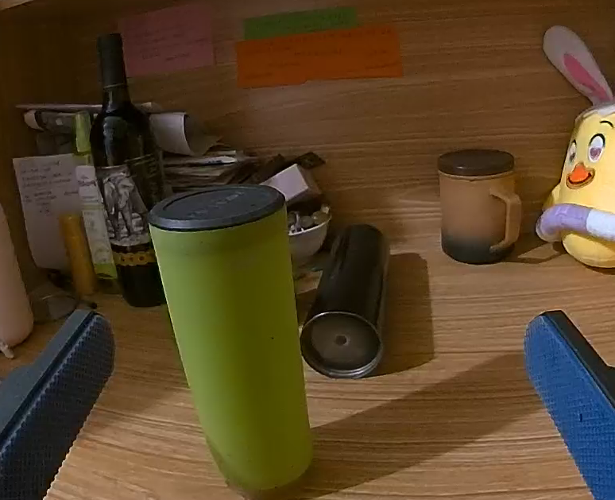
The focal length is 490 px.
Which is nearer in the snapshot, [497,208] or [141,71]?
[497,208]

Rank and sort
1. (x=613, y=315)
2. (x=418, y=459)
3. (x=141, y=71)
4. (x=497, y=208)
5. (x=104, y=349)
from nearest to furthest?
(x=104, y=349) < (x=418, y=459) < (x=613, y=315) < (x=497, y=208) < (x=141, y=71)

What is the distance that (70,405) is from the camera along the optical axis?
0.300 ft

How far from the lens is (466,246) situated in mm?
531

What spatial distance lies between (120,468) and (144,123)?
0.336m

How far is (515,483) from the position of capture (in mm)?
252

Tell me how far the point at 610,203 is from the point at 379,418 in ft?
0.978

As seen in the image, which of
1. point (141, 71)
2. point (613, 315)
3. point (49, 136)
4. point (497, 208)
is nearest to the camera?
point (613, 315)

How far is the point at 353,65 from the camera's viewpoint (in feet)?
1.849

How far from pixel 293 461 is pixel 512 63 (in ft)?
1.620

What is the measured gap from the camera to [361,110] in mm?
584

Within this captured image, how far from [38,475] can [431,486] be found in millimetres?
247

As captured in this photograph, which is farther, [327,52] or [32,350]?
[327,52]

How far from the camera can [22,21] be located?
1.614ft

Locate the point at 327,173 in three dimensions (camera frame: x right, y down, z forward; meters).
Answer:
(0.026, -0.098, 0.625)

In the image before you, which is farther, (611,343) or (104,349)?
(611,343)

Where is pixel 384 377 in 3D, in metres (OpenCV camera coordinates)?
(0.060, 0.102, 0.377)

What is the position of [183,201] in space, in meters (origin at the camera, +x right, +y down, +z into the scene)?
(-0.059, -0.022, 0.230)

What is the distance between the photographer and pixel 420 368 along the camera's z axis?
38.0cm

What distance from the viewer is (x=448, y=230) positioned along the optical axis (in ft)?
1.789

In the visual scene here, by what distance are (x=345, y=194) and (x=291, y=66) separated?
0.584ft

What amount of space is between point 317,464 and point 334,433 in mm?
32

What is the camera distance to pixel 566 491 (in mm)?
234
